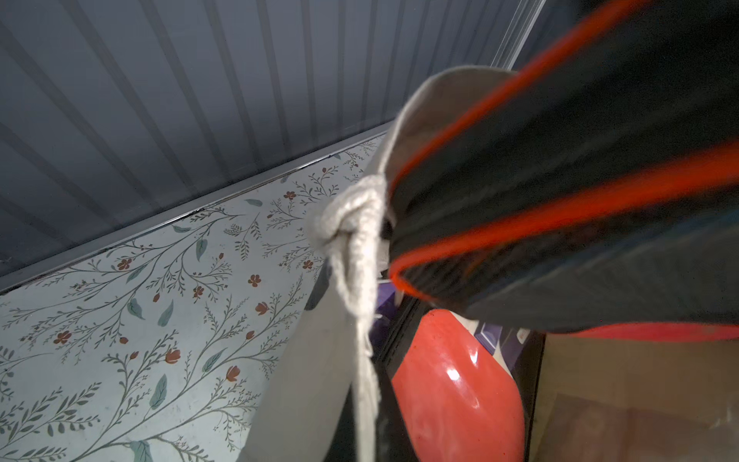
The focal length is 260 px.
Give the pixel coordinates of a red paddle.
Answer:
[451, 391]

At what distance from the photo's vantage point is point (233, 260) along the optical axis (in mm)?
371

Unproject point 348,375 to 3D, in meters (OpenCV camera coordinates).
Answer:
(-0.006, 0.039, 0.075)

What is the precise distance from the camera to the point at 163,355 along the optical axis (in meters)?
0.31

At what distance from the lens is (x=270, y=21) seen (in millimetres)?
317

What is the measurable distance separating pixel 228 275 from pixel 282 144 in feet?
0.74

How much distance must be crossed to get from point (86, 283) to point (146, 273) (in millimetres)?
69

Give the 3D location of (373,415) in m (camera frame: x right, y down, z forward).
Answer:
(0.001, 0.045, 0.067)

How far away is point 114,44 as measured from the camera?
25.7cm

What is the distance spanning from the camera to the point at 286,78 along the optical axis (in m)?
0.38

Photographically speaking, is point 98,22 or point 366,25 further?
point 366,25

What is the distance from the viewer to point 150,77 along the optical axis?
0.954ft

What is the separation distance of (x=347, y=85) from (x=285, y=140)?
139 mm

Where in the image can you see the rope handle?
[355, 255]

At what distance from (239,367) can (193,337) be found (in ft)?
0.23

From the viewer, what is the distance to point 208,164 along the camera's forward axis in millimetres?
405

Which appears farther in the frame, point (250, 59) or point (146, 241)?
point (146, 241)

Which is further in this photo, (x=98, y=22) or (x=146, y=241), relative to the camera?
(x=146, y=241)

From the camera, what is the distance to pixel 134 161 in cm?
34.2
